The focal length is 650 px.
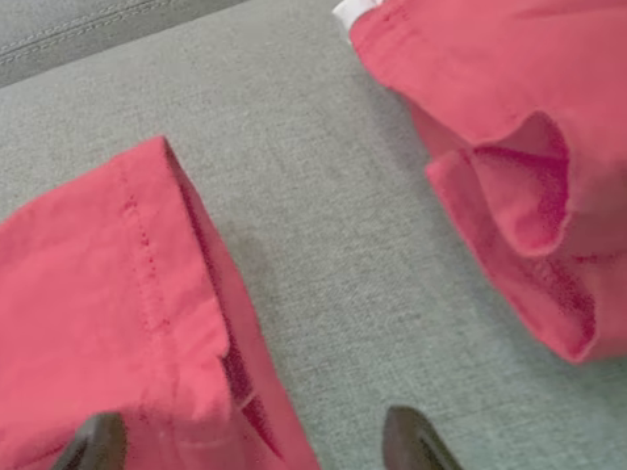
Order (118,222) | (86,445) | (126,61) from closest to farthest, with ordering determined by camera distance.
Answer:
(86,445) → (118,222) → (126,61)

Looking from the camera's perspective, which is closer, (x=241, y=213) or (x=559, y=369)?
(x=559, y=369)

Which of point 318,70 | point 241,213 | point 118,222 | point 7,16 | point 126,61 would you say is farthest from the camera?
point 7,16

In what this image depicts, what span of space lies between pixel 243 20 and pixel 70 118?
97mm

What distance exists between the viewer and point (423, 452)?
0.301 ft

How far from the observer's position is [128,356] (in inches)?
5.25

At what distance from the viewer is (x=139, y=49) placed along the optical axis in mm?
321

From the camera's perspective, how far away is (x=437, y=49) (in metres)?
0.187

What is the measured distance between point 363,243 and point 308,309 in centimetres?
2.6

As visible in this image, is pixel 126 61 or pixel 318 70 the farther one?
pixel 126 61

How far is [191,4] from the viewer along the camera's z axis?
46.7 cm

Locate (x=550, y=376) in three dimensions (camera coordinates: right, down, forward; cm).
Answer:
(5.1, 3.1, 14.3)

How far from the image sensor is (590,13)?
0.162 meters

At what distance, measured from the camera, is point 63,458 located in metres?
0.088

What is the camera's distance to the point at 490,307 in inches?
6.27

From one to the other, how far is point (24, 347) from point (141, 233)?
4.0cm

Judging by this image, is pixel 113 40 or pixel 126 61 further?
pixel 113 40

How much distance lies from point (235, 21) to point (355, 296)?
0.195 meters

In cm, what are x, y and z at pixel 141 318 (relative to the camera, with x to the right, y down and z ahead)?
(-3.8, 1.8, 14.1)

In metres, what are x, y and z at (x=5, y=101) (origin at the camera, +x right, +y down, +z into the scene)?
(-0.143, -0.062, 0.306)

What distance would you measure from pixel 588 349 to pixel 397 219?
7.2cm

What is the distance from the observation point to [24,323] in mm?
146

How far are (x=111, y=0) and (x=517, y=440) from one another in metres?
0.424
